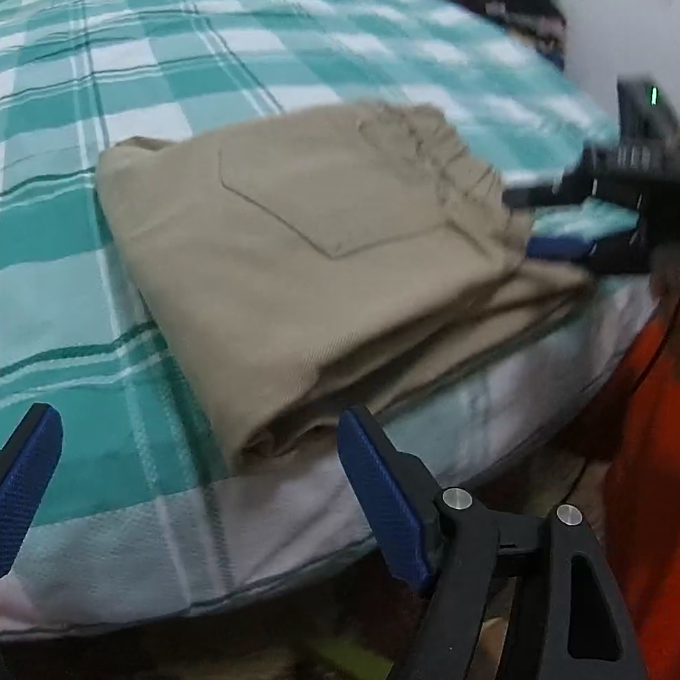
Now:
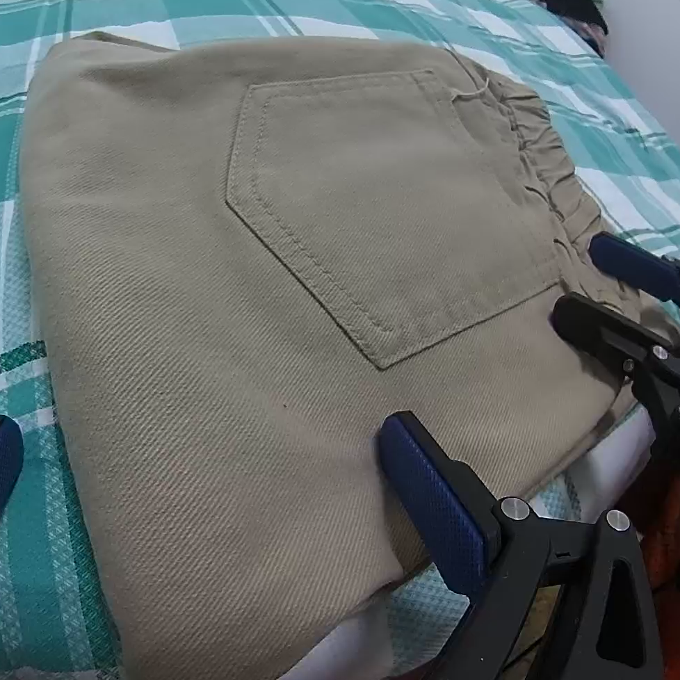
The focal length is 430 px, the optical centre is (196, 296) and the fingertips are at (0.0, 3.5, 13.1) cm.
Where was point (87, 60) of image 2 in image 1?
[132, 159]
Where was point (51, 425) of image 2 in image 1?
[159, 361]
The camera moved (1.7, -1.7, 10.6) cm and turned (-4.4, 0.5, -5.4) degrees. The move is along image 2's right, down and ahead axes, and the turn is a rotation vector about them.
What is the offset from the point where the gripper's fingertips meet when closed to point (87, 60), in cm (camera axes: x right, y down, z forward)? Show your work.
In image 1: (132, 159)
Lens distortion: too large to triangulate
Estimated depth ≈ 14.7 cm
Right of the camera ≈ -4.3 cm
Down from the camera ≈ -9.3 cm
Offset = (right, down, depth) - fingertips = (-4.3, -9.3, 14.7) - (0.0, 3.5, 13.1) = (-4.3, -12.8, 1.6) cm
Between the fingers? no
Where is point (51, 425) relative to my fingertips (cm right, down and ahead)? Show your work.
In image 1: (159, 361)
Lens distortion: too large to triangulate
Estimated depth ≈ 11.1 cm
Right of the camera ≈ -4.0 cm
Down from the camera ≈ 3.6 cm
Offset = (right, down, depth) - fingertips = (-4.0, 3.6, 11.1) - (0.0, 3.5, 13.1) = (-4.0, 0.1, -2.0) cm
Between the fingers? maybe
